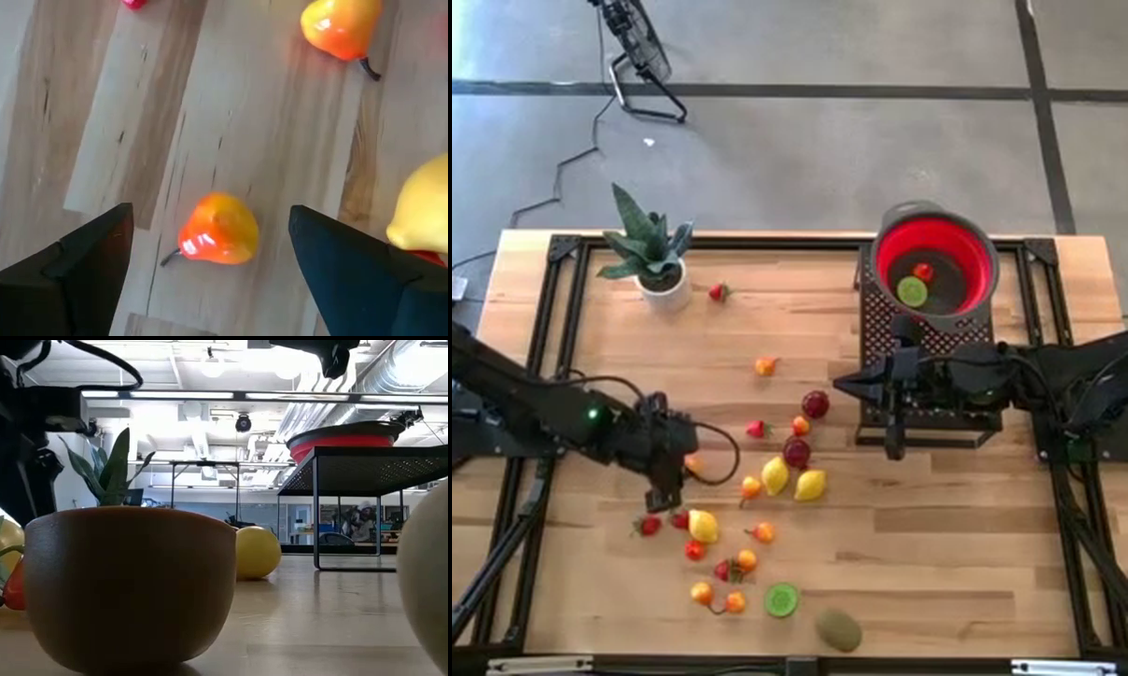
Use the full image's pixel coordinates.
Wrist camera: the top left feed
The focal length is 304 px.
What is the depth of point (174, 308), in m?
0.14
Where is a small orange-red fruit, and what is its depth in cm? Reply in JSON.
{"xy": [219, 228], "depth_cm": 12.1}
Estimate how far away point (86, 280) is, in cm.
6.8
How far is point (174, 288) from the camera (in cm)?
14.4
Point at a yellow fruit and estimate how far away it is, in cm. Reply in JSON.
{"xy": [443, 206], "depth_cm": 11.6}
